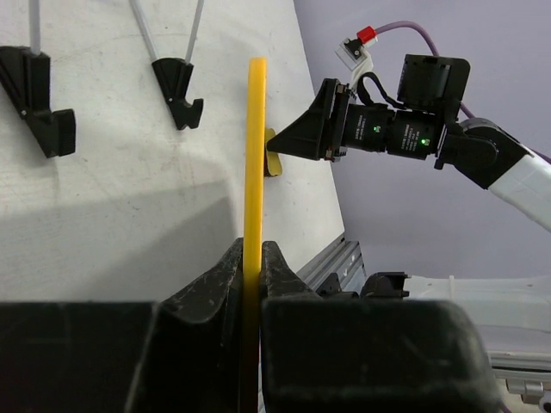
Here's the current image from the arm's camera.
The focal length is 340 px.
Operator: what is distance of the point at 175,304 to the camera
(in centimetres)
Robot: 7.8 centimetres.
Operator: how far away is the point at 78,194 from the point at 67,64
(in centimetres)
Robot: 10.3 centimetres.
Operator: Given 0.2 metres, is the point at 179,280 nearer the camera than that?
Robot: No.
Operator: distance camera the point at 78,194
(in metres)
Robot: 0.251 metres.
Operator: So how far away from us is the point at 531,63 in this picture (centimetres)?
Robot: 61.4 centimetres.
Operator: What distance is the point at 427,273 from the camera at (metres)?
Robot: 0.767 metres.
